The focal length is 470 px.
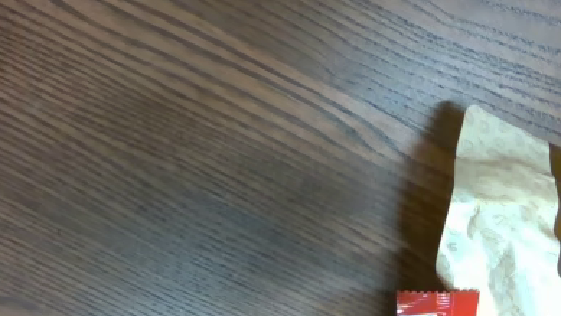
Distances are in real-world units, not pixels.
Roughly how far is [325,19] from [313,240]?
0.101m

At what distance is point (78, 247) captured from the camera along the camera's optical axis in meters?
0.232

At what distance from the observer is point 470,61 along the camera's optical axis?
20.7cm

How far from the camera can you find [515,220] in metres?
0.173

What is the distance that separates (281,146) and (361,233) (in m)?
0.056

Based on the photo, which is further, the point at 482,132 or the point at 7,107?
the point at 7,107

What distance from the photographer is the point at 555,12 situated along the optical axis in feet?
0.661

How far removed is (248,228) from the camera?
8.86 inches

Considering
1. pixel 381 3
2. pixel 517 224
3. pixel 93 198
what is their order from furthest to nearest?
pixel 93 198 → pixel 381 3 → pixel 517 224

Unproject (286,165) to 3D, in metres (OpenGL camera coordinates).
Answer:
(0.003, -0.004, -0.219)

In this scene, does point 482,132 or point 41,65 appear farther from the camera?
point 41,65

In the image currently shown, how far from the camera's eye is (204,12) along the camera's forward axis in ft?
0.691

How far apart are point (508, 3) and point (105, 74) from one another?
18.1 centimetres

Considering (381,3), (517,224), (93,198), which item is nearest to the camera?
(517,224)

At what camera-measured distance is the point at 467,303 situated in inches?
7.02

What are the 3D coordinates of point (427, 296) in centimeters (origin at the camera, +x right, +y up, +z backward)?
(5.9, -5.5, -17.9)

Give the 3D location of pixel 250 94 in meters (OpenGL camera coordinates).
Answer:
(-0.013, 0.028, -0.215)

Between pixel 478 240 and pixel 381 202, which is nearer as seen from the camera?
pixel 478 240

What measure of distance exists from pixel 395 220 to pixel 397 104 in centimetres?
5.5

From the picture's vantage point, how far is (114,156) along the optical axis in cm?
22.3

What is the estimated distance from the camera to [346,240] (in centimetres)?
22.3

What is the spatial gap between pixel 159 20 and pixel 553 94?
18.0 cm

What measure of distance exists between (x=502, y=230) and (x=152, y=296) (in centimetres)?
16.6
